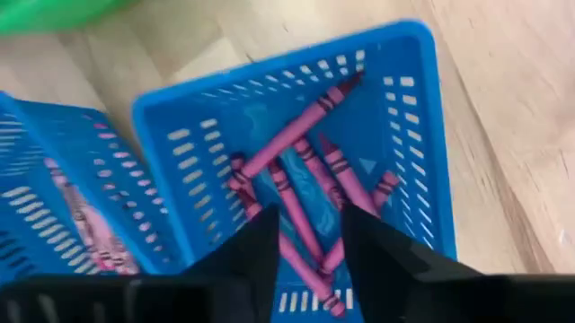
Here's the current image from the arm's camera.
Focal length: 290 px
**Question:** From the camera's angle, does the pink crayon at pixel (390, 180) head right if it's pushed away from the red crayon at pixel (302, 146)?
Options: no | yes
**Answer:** yes

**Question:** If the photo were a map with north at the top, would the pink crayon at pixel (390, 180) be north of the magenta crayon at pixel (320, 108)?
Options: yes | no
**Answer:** no

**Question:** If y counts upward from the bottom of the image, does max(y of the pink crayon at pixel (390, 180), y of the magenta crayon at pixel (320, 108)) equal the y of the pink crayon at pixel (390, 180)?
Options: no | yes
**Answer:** no

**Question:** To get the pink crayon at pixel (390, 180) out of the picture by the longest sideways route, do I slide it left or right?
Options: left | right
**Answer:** left

